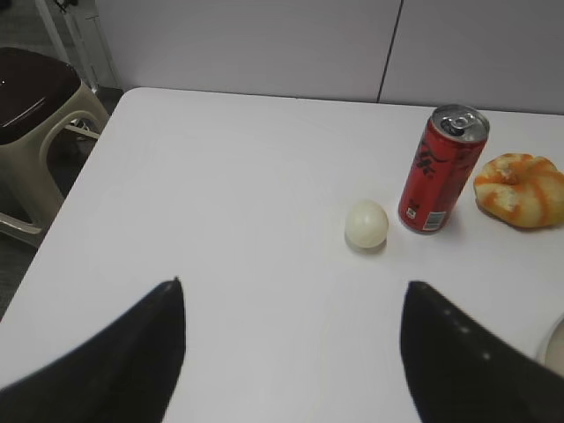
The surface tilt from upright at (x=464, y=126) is 88 degrees.
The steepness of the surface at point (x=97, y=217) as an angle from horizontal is 0 degrees.
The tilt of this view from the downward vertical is 40 degrees.
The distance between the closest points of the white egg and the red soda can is 3.1cm.
